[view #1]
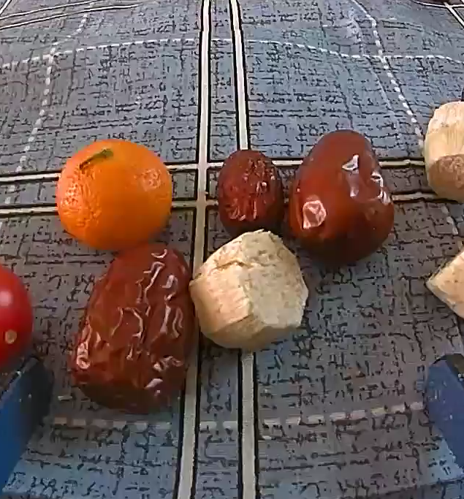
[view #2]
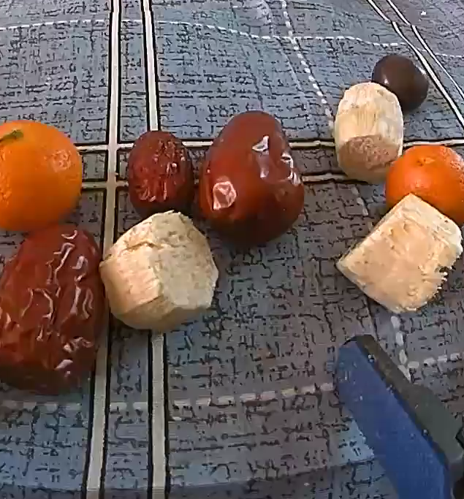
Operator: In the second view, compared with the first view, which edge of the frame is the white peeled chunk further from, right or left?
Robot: Right.
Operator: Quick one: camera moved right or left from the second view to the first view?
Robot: Left.
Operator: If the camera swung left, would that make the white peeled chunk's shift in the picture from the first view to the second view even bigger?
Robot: No.
